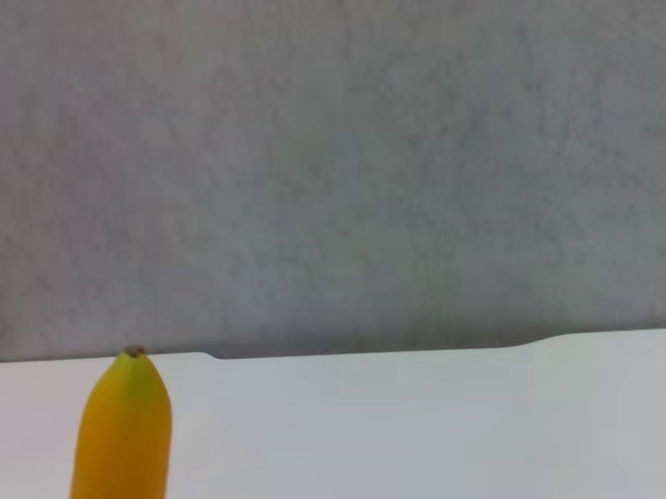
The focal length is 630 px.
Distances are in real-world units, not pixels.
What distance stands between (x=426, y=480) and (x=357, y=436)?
0.276 ft

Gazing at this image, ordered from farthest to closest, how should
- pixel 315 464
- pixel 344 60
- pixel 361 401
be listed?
pixel 344 60 → pixel 361 401 → pixel 315 464

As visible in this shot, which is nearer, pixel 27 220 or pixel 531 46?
pixel 531 46

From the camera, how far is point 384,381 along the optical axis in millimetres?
552

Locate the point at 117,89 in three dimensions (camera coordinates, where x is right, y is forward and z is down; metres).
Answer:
(-0.246, 0.702, -0.178)

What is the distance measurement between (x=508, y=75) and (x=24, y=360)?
747 millimetres

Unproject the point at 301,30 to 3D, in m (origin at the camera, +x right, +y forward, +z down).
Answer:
(-0.037, 0.600, -0.209)

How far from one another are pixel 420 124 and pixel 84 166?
16.28 inches

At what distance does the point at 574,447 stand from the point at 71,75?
0.641 metres

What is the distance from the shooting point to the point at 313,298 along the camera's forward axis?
67.7 centimetres

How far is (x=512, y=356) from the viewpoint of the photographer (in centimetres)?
54.6

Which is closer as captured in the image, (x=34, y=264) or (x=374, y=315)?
(x=374, y=315)

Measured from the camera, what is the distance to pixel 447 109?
1.863ft

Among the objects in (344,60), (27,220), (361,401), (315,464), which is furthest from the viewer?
(27,220)

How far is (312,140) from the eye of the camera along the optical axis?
0.626m

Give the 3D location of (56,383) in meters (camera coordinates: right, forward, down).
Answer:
(-0.337, 0.758, 0.158)

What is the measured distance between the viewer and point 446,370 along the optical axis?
1.791 feet

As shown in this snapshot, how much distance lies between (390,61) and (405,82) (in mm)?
23

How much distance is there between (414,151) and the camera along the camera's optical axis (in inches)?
23.18

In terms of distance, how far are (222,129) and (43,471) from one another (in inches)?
14.19

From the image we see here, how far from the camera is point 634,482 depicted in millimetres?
350

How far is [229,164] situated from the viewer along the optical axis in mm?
672

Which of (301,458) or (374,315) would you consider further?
(374,315)
